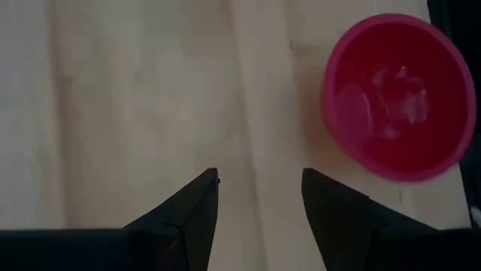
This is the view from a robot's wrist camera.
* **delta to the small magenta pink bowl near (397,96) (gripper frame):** Right by 12.3 cm, up by 1.7 cm, forward by 11.1 cm.
